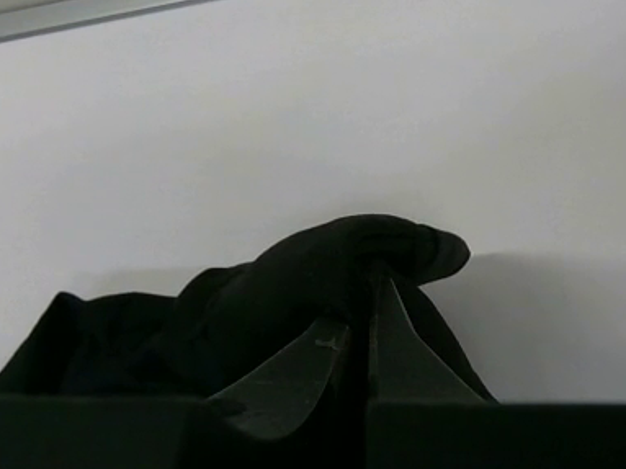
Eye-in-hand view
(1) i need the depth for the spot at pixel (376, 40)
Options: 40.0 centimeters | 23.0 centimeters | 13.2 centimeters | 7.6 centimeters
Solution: 40.0 centimeters
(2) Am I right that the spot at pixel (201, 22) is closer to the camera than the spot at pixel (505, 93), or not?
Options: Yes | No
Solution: No
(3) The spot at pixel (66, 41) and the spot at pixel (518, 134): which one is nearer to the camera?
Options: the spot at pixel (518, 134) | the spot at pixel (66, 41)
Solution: the spot at pixel (518, 134)
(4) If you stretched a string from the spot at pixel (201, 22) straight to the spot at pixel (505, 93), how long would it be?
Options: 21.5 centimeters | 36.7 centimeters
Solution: 21.5 centimeters
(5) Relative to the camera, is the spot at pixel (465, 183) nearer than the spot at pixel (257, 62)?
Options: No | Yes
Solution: Yes
